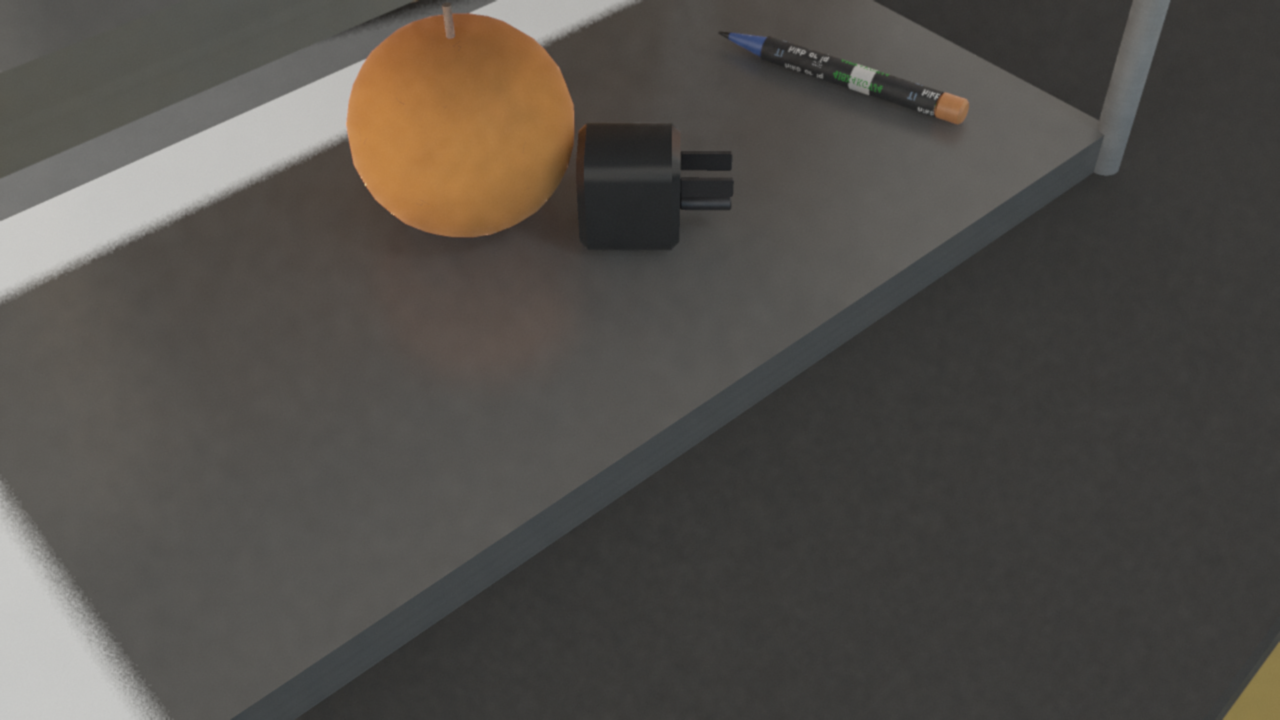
the plug near (642, 185) depth value (cm) = 39.6
measured depth of the pen near (855, 76) (cm) = 47.1
nearer item, the spot at (251, 309) vs the spot at (52, 183) = spot at (251, 309)
camera-nearest of the spot at (149, 122) and the spot at (702, 338) = spot at (702, 338)
the spot at (157, 341) observed depth (cm) = 39.4
the spot at (336, 671) distance from lens (cm) = 32.7
